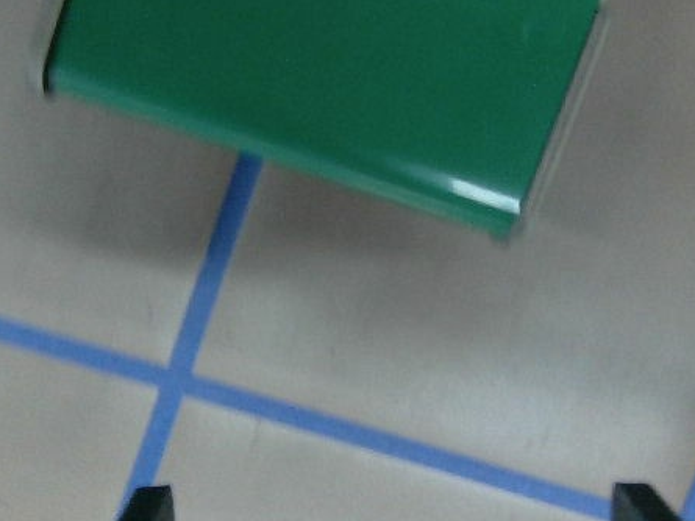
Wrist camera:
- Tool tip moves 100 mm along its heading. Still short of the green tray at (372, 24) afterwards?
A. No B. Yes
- A
